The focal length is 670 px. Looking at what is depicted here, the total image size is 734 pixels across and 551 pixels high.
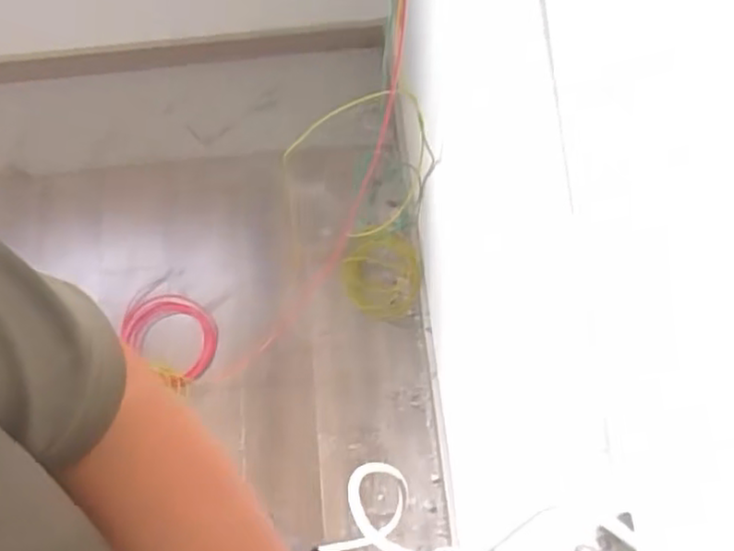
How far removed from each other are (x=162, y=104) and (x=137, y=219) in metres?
0.279

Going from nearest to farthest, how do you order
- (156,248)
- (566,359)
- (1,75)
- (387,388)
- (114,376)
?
(114,376) < (566,359) < (387,388) < (156,248) < (1,75)

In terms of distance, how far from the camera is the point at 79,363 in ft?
0.946

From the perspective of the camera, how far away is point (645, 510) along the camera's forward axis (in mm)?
1027

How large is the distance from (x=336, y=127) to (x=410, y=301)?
403 mm

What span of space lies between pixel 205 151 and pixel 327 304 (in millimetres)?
484

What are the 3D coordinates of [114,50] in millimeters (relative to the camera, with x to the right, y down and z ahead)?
(-566, -503, 1519)

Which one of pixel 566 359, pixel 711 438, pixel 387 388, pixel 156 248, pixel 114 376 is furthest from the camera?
pixel 156 248

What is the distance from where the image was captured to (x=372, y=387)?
1.296 m

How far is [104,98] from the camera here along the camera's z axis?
1544 millimetres

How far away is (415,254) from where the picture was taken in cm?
127.1

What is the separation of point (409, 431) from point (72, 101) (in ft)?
3.456

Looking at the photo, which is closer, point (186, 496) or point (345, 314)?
point (186, 496)

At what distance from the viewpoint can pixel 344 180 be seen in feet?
4.727

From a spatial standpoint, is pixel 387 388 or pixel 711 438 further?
pixel 387 388

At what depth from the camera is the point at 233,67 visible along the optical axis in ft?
4.928

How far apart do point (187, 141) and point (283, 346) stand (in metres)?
0.538

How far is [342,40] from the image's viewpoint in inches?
56.71

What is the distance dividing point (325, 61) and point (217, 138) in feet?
0.978

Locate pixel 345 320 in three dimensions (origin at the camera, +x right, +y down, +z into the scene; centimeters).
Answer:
(-4.2, 8.9, 133.0)

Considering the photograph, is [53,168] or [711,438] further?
[53,168]

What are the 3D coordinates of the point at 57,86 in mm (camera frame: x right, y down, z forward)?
(-699, -427, 1537)

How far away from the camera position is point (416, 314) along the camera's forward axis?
1.304m
